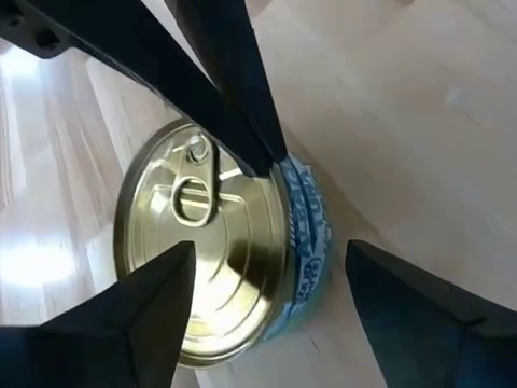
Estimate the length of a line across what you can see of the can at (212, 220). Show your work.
Physical size: about 8.9 cm
Edge pixels: (152, 136), (286, 325)
Size in the image = sqrt((286 - 152)^2 + (325 - 136)^2) = 232 px
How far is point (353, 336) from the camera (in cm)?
12.4
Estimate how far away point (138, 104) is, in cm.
22.4
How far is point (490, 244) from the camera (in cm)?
11.1
